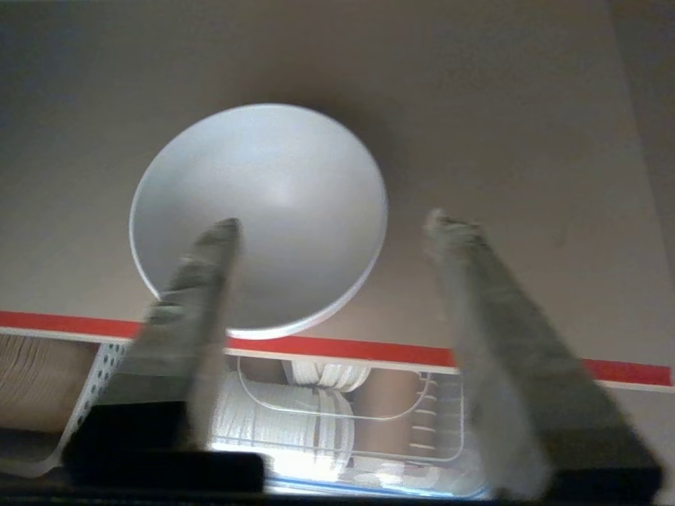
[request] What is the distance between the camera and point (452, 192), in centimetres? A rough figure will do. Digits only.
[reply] 28
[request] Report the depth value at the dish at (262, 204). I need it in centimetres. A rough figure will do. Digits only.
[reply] 26
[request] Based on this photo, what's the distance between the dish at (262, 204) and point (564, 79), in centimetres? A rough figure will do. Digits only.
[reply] 22
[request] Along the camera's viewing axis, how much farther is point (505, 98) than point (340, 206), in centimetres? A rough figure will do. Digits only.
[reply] 7
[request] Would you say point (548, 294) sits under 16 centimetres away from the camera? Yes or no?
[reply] No
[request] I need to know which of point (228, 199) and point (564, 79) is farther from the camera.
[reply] point (564, 79)
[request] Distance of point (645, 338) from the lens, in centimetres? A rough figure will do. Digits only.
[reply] 24
